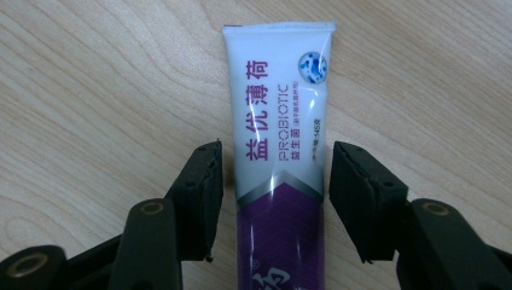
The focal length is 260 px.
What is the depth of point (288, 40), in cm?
10.6
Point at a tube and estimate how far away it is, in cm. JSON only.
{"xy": [278, 51], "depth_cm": 10.4}
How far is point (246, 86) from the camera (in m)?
0.101
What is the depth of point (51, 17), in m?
0.115
